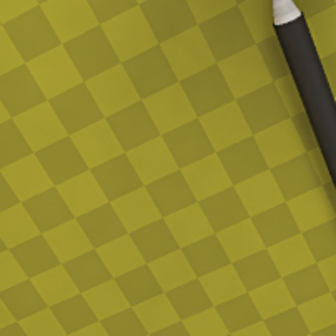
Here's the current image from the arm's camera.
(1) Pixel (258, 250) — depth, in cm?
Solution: About 23.0 cm
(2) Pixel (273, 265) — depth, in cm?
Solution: About 23.2 cm
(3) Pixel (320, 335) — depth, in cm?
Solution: About 24.3 cm
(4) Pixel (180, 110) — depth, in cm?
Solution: About 21.2 cm
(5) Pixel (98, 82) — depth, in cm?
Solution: About 20.9 cm
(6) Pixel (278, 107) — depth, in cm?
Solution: About 21.0 cm
